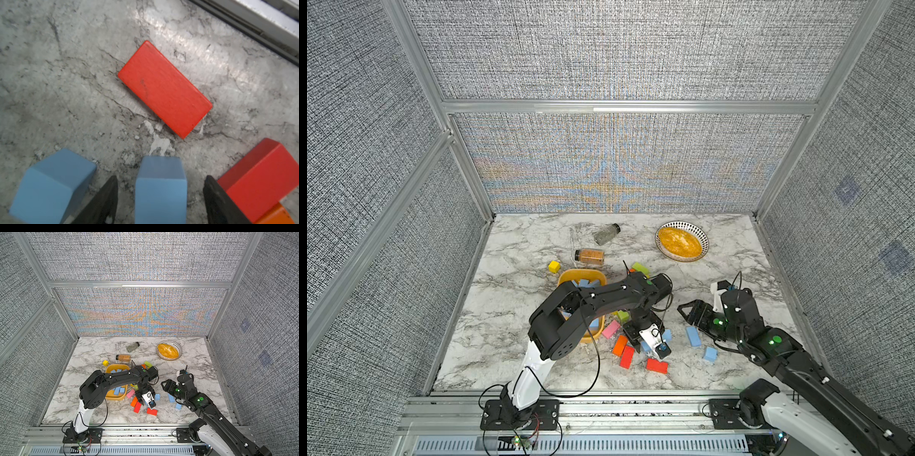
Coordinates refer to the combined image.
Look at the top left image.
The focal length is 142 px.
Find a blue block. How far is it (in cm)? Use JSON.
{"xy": [161, 192], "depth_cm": 7.7}
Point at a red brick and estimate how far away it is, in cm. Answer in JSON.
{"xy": [262, 176], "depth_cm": 9.1}
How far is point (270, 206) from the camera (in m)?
0.092
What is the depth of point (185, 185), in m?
0.077
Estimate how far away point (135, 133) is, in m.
0.105
